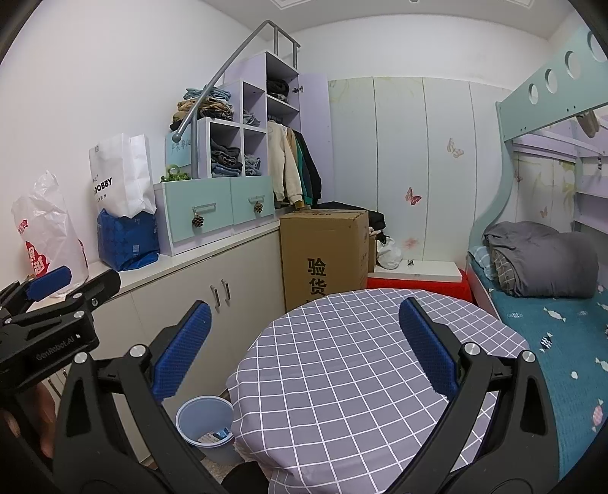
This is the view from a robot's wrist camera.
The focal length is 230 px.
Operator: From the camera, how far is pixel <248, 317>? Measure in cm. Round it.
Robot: 113 centimeters
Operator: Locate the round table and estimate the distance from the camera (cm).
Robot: <342, 380>, 33 centimeters
